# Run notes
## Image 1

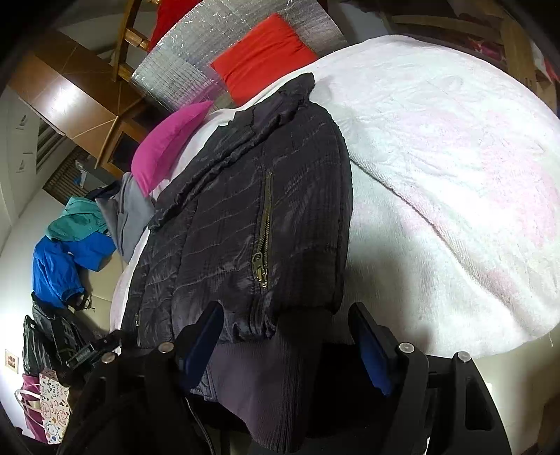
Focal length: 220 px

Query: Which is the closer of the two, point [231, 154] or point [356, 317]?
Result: point [356, 317]
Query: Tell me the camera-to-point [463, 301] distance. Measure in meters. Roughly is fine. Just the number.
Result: 0.10
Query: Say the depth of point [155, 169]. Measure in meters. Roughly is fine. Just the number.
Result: 0.60
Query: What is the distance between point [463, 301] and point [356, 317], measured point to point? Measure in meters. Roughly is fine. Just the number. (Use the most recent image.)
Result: 0.08
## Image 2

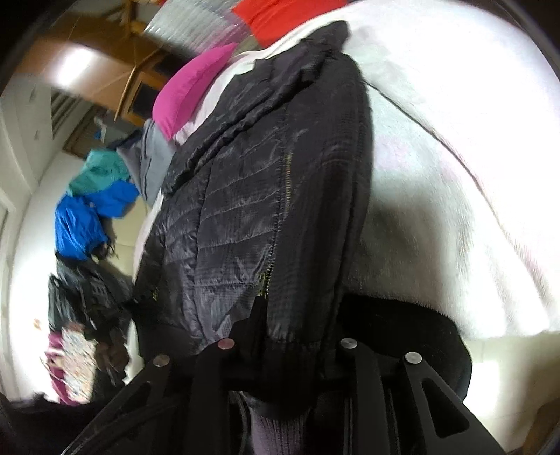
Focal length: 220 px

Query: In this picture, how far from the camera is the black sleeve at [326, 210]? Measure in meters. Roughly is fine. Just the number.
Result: 0.10
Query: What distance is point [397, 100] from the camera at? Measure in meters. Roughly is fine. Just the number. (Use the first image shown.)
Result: 0.20
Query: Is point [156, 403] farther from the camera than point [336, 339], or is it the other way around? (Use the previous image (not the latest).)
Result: point [336, 339]
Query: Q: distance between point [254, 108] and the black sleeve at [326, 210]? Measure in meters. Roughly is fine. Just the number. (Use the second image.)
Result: 0.24
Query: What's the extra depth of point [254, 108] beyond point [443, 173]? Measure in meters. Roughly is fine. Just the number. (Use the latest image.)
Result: 0.14
